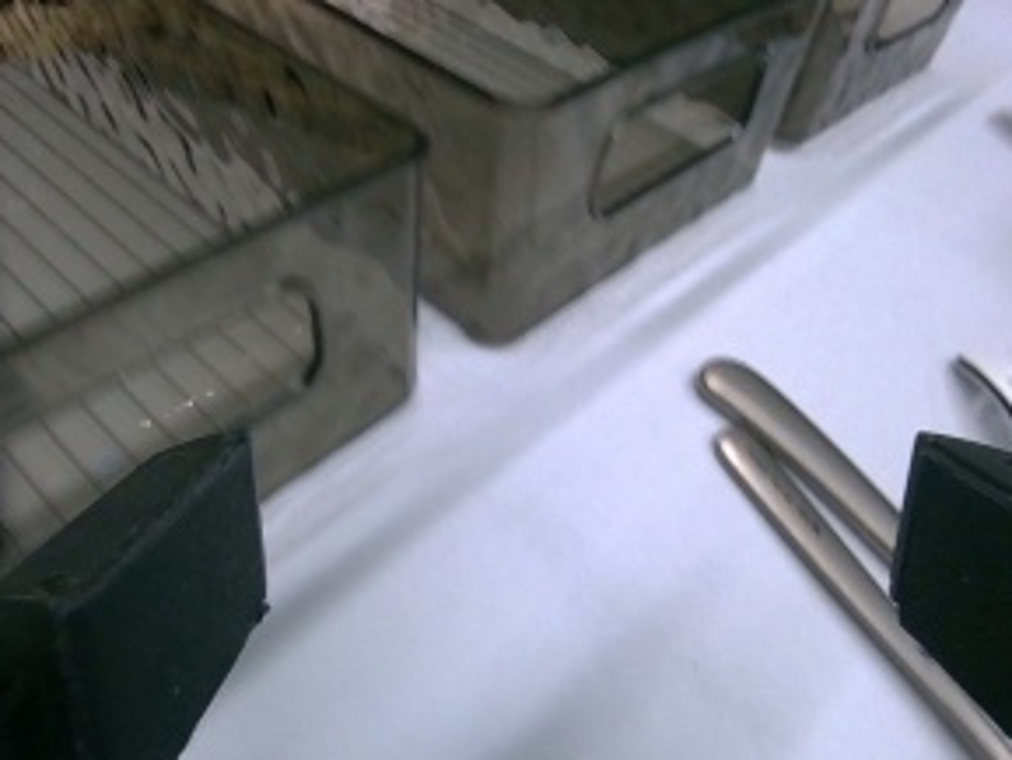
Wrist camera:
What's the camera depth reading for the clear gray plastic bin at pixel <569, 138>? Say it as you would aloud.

eighteen centimetres

